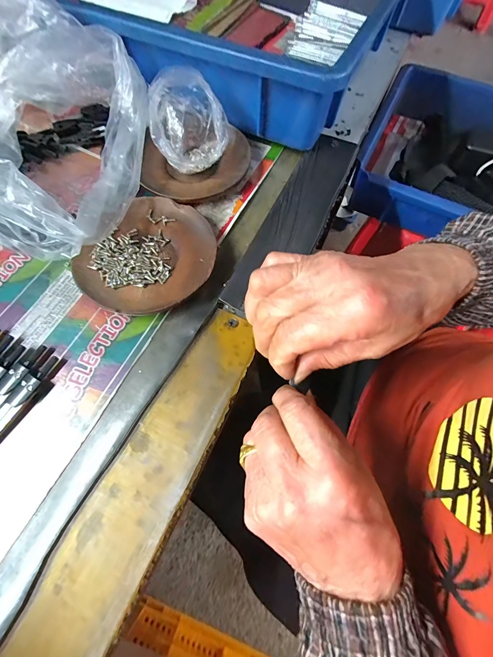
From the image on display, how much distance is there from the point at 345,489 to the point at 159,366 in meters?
0.15

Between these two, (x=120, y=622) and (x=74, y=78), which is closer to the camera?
(x=120, y=622)

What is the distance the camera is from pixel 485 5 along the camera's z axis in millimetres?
1563

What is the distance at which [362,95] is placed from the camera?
1.193ft

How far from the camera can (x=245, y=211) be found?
0.938 feet

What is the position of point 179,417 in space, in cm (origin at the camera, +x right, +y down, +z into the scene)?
(-4.8, 6.4, 21.2)

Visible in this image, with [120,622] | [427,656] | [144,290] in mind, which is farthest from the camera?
[144,290]

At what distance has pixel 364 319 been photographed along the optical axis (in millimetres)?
145

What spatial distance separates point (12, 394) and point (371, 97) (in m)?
0.48

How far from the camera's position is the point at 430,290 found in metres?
0.17

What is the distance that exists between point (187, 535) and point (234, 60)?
88.8 centimetres

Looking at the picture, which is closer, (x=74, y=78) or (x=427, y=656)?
(x=427, y=656)

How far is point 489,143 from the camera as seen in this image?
0.48 m

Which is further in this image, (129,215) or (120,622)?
(129,215)

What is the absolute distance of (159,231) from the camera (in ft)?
0.87

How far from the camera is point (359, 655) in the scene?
0.477ft

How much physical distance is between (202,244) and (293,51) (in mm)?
324

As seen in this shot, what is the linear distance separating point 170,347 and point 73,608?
0.532 ft

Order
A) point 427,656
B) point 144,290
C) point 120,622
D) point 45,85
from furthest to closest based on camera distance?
point 45,85
point 144,290
point 120,622
point 427,656

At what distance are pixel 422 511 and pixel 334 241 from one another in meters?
0.94

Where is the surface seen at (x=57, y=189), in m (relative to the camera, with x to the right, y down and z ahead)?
(-0.186, -0.137, 0.292)

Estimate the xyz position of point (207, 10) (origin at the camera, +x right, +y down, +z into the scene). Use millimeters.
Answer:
(-51, -411, 384)

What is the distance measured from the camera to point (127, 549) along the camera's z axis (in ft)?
0.59
